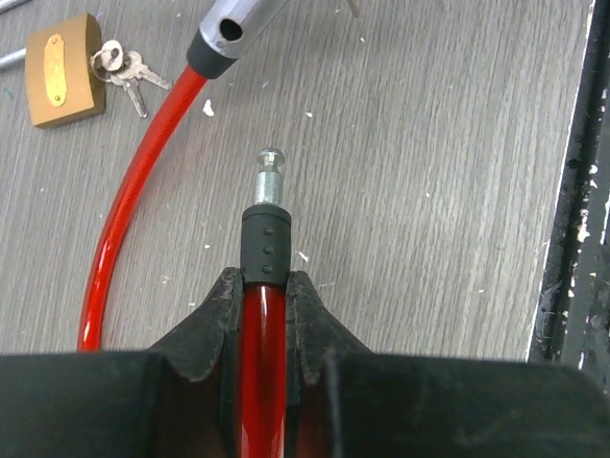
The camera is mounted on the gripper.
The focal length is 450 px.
At what distance from the camera does pixel column 403, row 322 appear? I need it in millimetres. -> 230
What's the straight distance from pixel column 198, row 167 over to pixel column 101, row 305? I need it in millimetres. -> 104
Distance between pixel column 17, row 202 and pixel column 403, row 322 please
I need it in millimetres. -> 264
dist pixel column 472, row 197 to pixel column 518, row 165? I need it in millimetres. -> 26
Give me the depth of pixel column 419, row 438. I need it in millimetres. -> 31
Estimate how far from the lens pixel column 17, row 202 is. I need it in millimetres. -> 294
Please tell me the depth of pixel column 518, row 165 as seen from the camera. I need it in millimetres. -> 224
